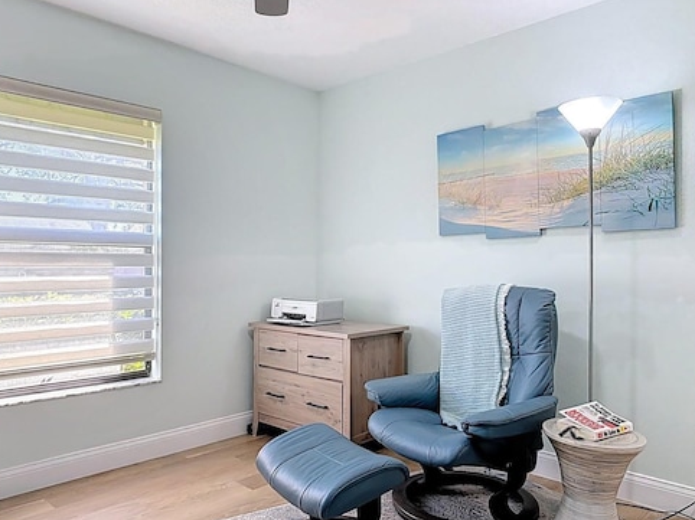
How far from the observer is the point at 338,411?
323cm

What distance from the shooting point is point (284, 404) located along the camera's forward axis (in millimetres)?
3486

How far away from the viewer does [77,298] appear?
2929 mm

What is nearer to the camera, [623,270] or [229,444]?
[623,270]

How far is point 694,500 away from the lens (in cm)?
254

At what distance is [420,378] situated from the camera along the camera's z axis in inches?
114

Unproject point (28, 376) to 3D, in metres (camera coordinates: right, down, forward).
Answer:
(-1.58, 0.58, 2.77)

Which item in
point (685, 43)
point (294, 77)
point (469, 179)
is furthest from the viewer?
point (294, 77)

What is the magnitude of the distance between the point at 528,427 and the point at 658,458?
0.83 m

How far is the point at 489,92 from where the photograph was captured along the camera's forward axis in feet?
10.7

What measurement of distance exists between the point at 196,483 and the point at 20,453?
0.85 meters

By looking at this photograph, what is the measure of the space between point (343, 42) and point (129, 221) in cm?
159

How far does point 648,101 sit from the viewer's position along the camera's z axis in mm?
2674

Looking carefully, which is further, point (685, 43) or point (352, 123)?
point (352, 123)

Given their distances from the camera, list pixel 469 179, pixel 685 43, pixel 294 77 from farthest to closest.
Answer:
pixel 294 77 > pixel 469 179 > pixel 685 43

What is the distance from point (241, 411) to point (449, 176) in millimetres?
1970

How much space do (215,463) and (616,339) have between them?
218cm

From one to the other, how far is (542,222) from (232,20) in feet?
6.35

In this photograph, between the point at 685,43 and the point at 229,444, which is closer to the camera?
the point at 685,43

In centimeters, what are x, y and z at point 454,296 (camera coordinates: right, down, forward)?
(54, 18, 292)

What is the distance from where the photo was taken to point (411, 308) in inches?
143

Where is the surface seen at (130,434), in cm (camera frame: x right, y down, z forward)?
(-120, 97, 312)

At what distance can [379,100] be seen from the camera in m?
3.82
